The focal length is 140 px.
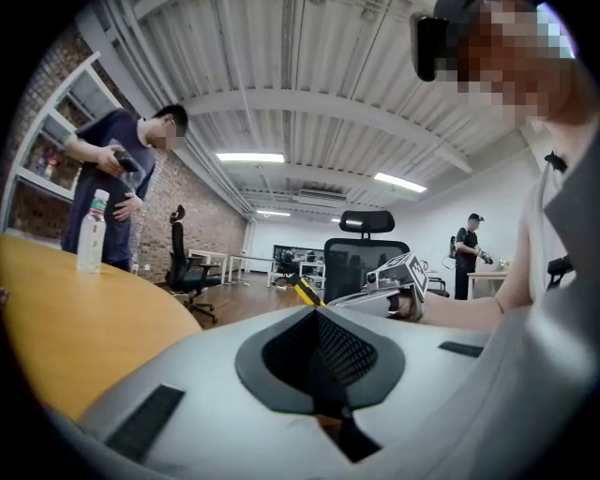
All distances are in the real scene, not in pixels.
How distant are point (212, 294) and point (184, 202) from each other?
184.8cm

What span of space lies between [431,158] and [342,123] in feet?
6.432

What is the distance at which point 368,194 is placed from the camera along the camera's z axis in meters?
4.096

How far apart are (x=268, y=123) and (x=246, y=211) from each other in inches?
138.38

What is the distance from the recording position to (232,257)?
3379 mm

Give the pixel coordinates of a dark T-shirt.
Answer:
(112, 173)

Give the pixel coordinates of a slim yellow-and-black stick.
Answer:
(306, 290)

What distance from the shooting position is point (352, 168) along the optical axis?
2.990 m

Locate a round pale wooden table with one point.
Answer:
(57, 323)

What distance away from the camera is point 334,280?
0.775m

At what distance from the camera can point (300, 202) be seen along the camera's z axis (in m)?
4.549

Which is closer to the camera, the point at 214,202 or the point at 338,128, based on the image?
the point at 338,128

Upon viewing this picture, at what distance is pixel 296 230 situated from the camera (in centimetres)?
507.4

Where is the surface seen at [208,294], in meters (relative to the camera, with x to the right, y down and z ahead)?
(-1.750, 1.028, 2.009)

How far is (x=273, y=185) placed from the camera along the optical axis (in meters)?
3.972

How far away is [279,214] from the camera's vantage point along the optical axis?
16.213 ft

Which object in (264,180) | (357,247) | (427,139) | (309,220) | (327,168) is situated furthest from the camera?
(309,220)

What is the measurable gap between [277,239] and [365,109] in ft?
14.425

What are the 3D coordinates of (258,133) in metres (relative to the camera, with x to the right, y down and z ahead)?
(-0.945, -1.830, 2.139)

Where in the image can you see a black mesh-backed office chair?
[362, 263]

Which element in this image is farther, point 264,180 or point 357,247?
point 264,180

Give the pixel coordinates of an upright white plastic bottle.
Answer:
(91, 230)
